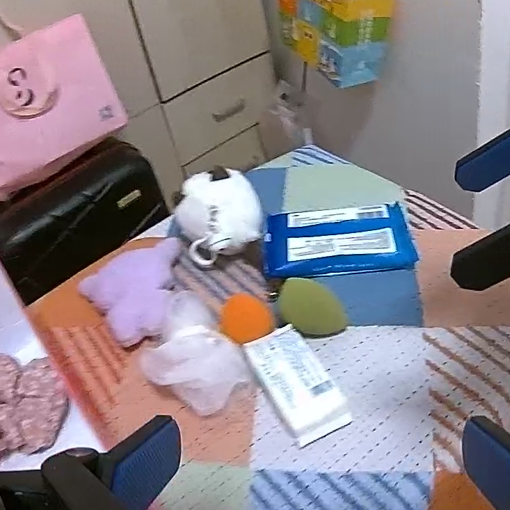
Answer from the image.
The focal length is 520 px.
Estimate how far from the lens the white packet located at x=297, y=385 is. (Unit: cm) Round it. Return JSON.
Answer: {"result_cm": 35}
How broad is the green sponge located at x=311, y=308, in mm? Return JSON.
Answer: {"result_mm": 39}
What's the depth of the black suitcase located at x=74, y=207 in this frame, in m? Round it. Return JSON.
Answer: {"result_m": 0.87}
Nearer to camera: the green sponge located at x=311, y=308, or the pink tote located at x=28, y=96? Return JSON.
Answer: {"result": "green sponge"}
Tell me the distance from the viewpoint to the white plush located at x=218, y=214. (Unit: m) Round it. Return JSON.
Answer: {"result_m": 0.44}
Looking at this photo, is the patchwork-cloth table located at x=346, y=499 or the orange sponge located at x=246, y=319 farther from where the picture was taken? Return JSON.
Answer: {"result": "orange sponge"}
